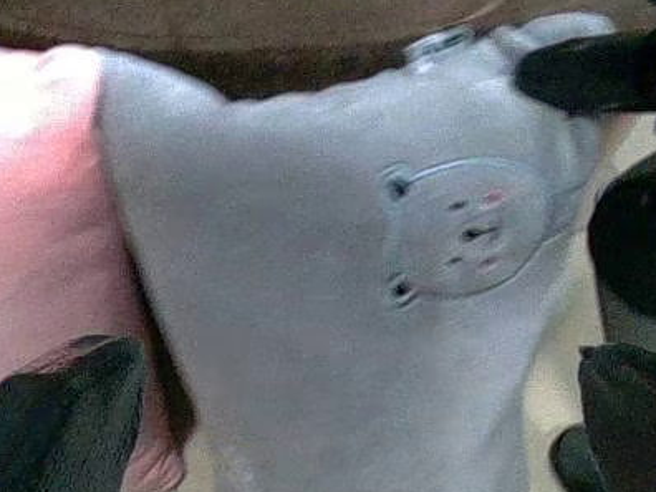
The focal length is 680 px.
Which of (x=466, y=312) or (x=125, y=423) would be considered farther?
(x=466, y=312)

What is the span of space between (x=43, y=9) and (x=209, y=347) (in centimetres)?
19.4

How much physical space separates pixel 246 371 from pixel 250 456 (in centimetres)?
7.6

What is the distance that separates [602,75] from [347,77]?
5.05 inches

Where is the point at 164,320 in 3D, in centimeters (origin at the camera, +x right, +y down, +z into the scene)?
(-9.5, 4.4, 38.9)

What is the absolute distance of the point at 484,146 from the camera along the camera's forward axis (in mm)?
315

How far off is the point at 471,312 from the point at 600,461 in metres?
0.253

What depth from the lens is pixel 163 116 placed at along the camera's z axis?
12.48 inches

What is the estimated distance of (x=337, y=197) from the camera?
1.036 ft

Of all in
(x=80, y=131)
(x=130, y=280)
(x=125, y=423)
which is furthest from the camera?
(x=130, y=280)

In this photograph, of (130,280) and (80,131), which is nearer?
(80,131)

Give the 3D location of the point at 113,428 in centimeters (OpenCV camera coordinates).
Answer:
(-2.8, 2.4, 8.5)

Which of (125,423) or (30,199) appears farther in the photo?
(30,199)

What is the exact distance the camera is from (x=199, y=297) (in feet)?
1.178

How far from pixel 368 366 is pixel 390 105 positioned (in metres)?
0.137

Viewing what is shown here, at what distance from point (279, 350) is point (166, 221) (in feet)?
0.300

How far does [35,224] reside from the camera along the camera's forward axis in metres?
0.324

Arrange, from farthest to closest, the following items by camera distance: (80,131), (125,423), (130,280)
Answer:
(130,280)
(80,131)
(125,423)

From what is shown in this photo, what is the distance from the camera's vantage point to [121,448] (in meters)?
0.092

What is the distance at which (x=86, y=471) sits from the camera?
0.075 m

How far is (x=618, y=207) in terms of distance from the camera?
0.372 metres

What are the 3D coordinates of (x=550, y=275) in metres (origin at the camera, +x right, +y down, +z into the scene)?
(0.119, 0.016, 0.360)

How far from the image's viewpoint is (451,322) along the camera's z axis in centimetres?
34.8
